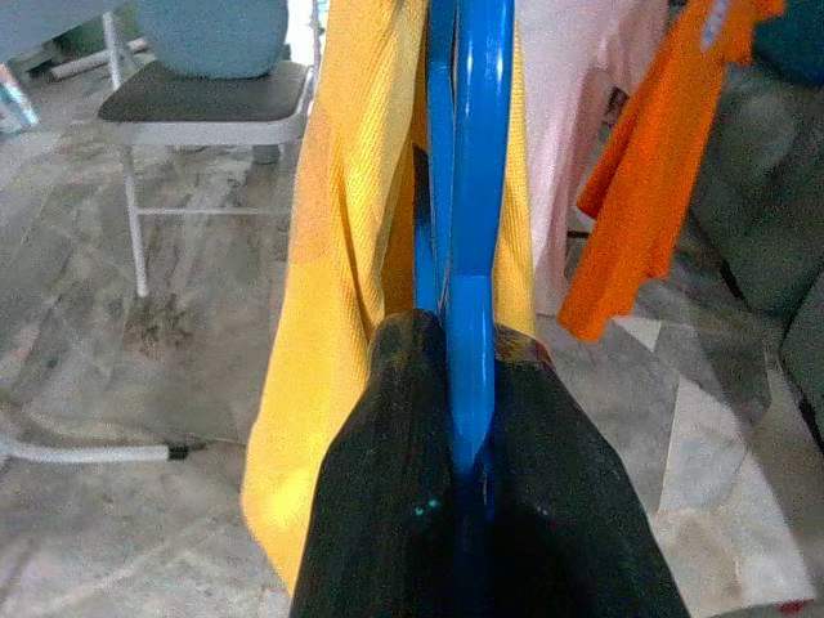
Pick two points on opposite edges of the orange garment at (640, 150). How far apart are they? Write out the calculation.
Real size: about 14.6 cm
Opposite edges: (610, 137), (696, 176)
Size in the image = sqrt((696 - 610)^2 + (176 - 137)^2) = 94 px
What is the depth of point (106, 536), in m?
0.802
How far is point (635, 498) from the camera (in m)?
0.062
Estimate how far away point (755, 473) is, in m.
0.931
